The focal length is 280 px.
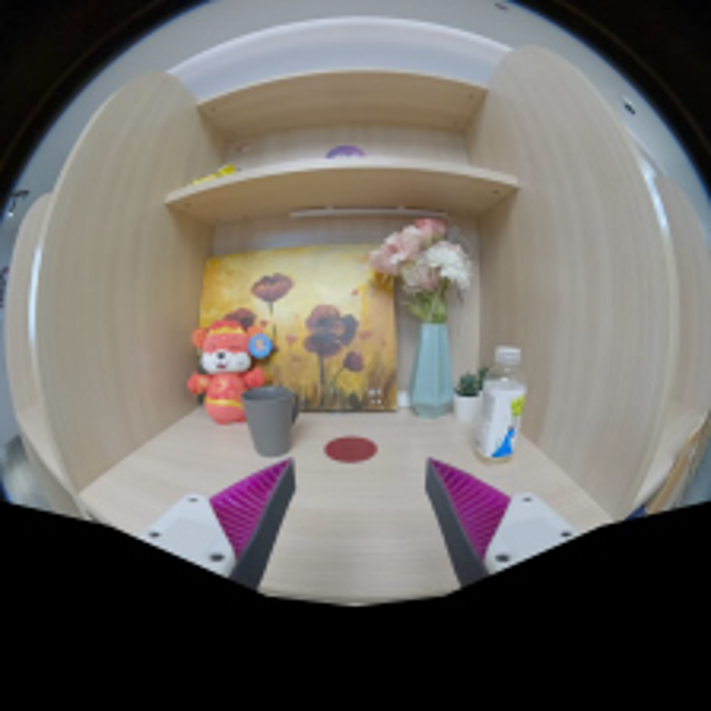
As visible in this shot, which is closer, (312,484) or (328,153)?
(312,484)

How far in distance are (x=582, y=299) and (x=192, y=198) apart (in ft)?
2.430

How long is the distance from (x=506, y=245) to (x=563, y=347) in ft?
0.907

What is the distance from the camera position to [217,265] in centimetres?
65.7

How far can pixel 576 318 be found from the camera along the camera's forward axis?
12.28 inches

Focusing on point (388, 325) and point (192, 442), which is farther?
point (388, 325)

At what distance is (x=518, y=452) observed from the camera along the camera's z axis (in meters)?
0.400

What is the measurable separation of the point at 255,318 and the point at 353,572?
582mm

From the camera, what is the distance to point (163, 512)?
9.35 inches

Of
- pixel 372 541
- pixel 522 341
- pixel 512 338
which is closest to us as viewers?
pixel 372 541

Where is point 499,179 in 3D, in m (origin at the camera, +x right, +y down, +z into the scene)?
(0.278, -0.339, 0.402)

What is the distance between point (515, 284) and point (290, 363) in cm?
52.8

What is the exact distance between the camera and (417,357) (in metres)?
0.585

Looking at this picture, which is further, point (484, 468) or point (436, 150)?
point (436, 150)

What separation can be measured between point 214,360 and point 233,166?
42.5 centimetres

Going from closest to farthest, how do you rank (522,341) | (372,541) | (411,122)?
(372,541) < (522,341) < (411,122)

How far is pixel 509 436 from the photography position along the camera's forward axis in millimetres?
362

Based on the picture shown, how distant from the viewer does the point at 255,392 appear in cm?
46.4

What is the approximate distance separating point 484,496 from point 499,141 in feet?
2.234

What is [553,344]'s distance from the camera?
375 millimetres

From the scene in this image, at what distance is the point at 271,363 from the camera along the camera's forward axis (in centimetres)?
63.2

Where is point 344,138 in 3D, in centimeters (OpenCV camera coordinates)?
(-3.5, -63.0, 62.4)

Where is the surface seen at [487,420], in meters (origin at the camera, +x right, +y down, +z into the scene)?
(0.199, 0.101, 0.383)
